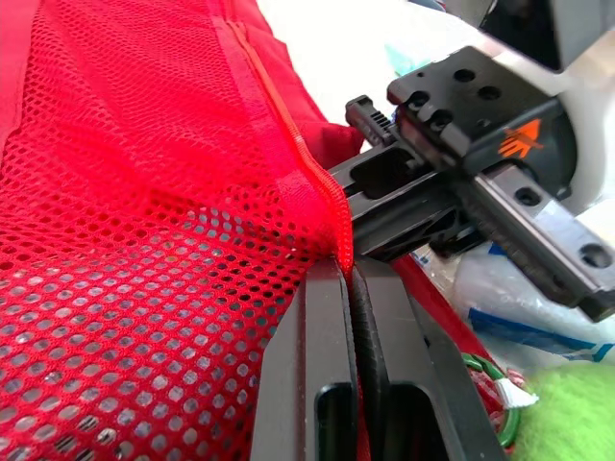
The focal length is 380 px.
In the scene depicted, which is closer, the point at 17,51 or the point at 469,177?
the point at 469,177

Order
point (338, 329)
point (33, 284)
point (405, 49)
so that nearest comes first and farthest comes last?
1. point (338, 329)
2. point (33, 284)
3. point (405, 49)

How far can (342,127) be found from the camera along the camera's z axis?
15.8 cm

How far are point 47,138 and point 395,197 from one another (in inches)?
4.80

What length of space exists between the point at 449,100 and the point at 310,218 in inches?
1.98

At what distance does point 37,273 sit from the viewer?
0.095 m

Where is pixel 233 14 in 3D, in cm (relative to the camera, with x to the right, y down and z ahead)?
(-4.6, -13.3, 23.0)

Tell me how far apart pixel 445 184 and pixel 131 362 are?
0.309 feet

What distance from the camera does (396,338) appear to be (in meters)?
0.064

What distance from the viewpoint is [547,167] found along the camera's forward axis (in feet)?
0.343

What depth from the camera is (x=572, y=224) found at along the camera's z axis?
87 mm

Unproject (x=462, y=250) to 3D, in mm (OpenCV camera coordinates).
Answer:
(53, 7, 131)

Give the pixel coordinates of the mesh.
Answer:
(143, 239)

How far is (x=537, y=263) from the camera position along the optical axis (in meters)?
0.089

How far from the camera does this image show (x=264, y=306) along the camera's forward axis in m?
0.099

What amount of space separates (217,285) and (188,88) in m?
0.097

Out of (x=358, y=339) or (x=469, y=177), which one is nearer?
(x=358, y=339)

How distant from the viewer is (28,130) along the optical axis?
0.132 m
